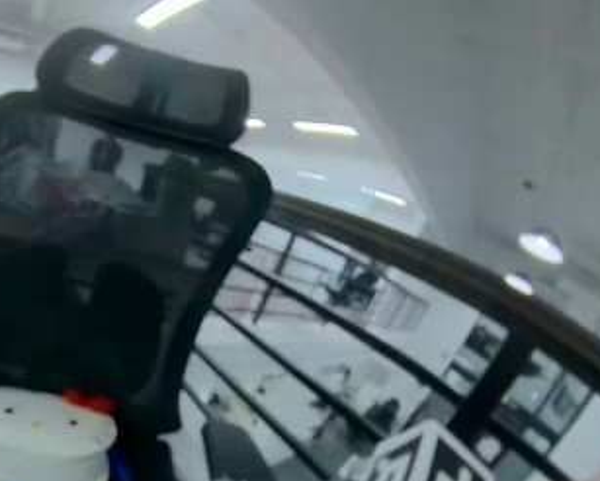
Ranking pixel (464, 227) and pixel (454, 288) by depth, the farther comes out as pixel (464, 227).
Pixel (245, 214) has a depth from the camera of 51.7 cm.
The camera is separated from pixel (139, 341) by 41.5 cm.
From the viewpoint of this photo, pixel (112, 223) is 41.8 cm away.
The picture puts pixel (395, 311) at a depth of 496.3 cm.
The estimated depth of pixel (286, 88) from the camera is 493.0 cm.
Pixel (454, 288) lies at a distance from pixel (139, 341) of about 57.0 cm.
